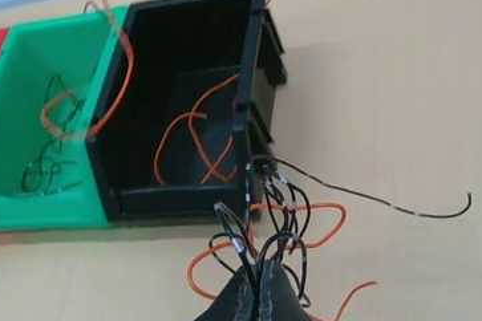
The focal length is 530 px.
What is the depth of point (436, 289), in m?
0.329
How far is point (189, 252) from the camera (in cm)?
39.3
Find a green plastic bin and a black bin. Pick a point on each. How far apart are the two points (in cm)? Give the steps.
Green plastic bin: pixel (28, 181), depth ≈ 45.7 cm
Black bin: pixel (193, 41), depth ≈ 45.3 cm
Difference in the image plane ≈ 18.8 cm
Depth difference = 45.7 - 45.3 = 0.4 cm
Straight-line distance = √(difference in the image plane² + depth difference²) = √(18.8² + 0.4²) = 18.8 cm
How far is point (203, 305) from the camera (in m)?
0.369
